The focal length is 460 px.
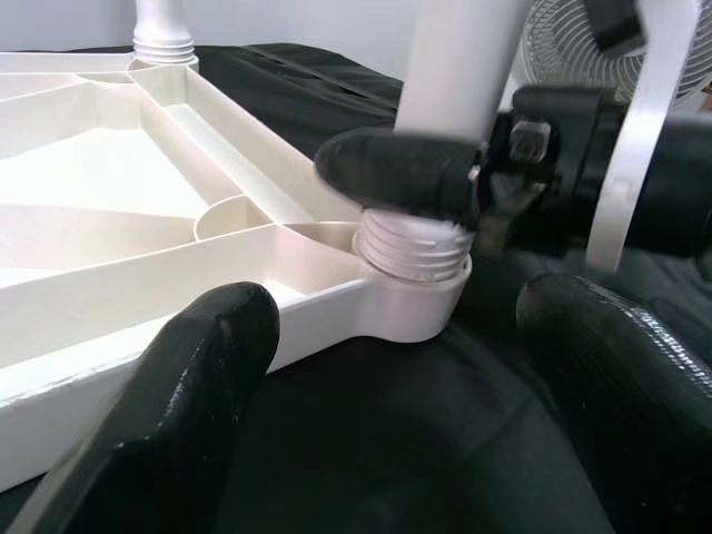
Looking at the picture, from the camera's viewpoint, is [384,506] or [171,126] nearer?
[384,506]

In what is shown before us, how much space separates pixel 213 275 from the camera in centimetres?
17.9

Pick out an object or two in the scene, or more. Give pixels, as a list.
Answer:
- fan [557,33]

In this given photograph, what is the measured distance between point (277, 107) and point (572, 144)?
35.8 cm

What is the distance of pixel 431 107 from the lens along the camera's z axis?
5.68 inches

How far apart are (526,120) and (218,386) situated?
0.123m

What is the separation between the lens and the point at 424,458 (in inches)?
6.12

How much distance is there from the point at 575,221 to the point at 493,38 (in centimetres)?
6.1

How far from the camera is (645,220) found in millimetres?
131

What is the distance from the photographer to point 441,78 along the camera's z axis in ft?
0.459

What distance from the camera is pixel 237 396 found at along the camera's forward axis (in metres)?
0.078

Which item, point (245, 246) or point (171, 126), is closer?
point (245, 246)

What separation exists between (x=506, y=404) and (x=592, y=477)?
10.7cm

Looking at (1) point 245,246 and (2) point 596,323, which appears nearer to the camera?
(2) point 596,323

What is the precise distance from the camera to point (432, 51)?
5.48 inches

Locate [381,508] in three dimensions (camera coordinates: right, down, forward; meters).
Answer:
(0.006, 0.075, 0.139)

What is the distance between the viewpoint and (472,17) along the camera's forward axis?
132 mm

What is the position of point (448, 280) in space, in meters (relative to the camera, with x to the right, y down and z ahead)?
(0.034, 0.006, 0.176)
